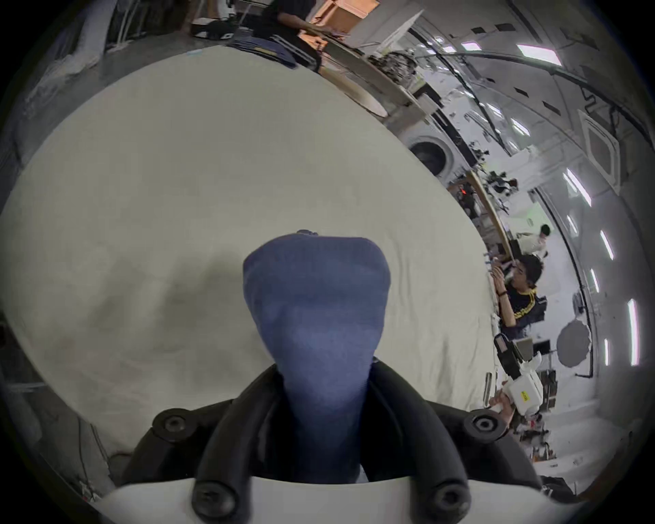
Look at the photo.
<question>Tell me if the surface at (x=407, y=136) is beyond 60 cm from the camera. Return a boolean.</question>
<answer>True</answer>
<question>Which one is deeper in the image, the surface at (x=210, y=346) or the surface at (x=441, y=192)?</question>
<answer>The surface at (x=441, y=192)</answer>
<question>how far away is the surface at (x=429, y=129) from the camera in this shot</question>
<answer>106.1 cm</answer>
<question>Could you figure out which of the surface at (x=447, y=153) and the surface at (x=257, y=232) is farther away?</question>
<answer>The surface at (x=447, y=153)</answer>
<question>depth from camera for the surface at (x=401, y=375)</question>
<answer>31.1 cm</answer>
